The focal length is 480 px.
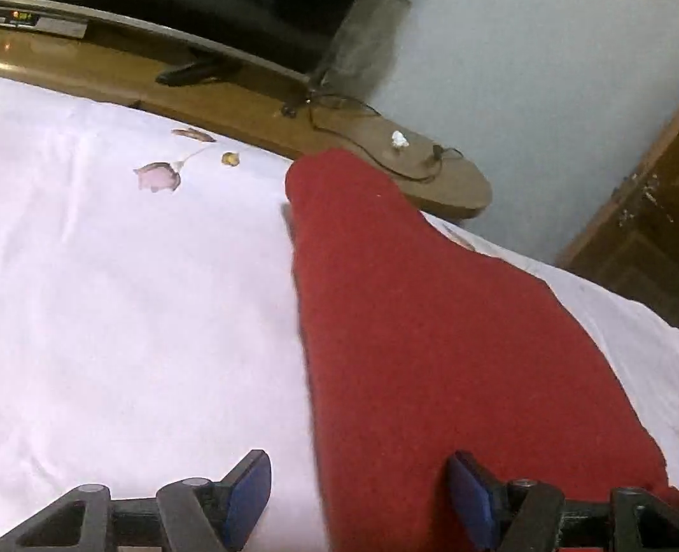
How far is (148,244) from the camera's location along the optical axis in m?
0.217

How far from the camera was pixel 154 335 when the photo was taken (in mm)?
176

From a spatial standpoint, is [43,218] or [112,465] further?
[43,218]

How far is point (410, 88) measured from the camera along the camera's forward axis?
1.044m

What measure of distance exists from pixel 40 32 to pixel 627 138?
1.429m

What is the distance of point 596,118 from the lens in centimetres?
113.4

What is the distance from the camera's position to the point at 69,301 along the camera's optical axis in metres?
0.168

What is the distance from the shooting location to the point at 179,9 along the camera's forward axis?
63.8 cm

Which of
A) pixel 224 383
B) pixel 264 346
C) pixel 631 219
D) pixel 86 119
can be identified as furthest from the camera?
pixel 631 219

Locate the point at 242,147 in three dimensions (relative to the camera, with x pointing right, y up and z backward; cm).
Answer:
(-7.3, 9.9, -35.4)

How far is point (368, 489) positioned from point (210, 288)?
11.6cm

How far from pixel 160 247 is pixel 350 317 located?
98 millimetres

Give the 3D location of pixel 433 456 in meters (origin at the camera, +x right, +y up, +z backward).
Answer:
(0.031, -0.060, -0.150)

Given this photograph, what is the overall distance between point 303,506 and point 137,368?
3.02 inches

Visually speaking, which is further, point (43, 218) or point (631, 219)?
point (631, 219)

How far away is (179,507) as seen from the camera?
0.084m

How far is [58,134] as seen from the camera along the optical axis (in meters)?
0.253

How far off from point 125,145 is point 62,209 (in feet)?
0.288

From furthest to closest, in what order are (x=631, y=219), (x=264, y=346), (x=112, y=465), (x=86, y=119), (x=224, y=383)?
(x=631, y=219), (x=86, y=119), (x=264, y=346), (x=224, y=383), (x=112, y=465)

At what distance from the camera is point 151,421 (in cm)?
14.6

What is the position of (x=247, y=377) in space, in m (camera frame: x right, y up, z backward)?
(-0.036, -0.039, -0.183)

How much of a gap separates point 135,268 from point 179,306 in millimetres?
29
